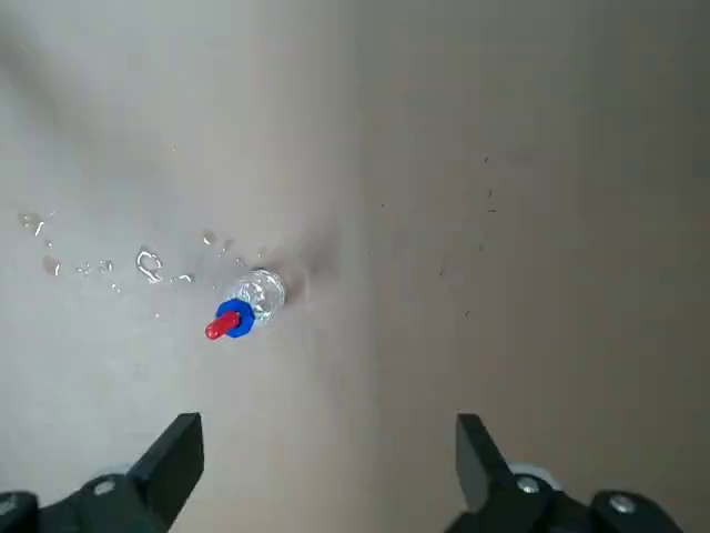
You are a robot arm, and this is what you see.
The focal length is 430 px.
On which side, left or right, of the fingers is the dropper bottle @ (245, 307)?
Aligning the TCP with the dropper bottle @ (245, 307) requires a shift to the left.
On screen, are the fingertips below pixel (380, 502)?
Nope.
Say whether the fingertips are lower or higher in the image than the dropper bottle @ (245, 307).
The fingertips are lower in the image.
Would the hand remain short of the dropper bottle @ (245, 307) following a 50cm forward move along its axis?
Nope.
